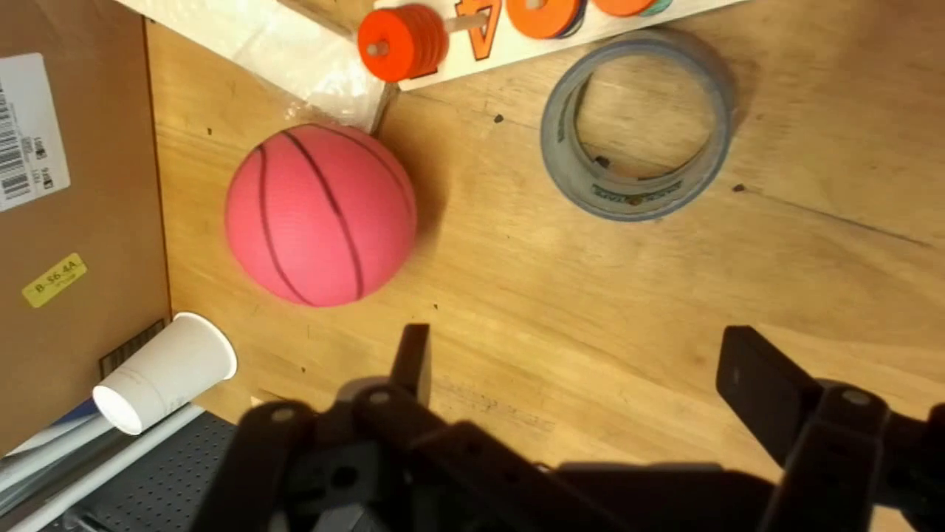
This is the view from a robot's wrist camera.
the ball how wide
Measure in m. Leave out the unit. 0.11
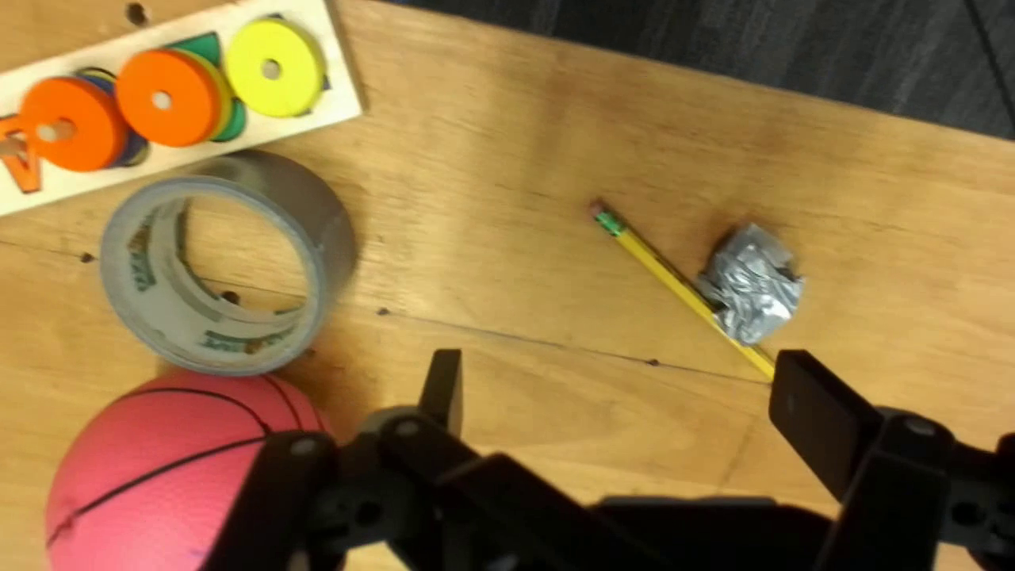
the grey scrap how wide
Measure in m. Leave out the unit. 0.05
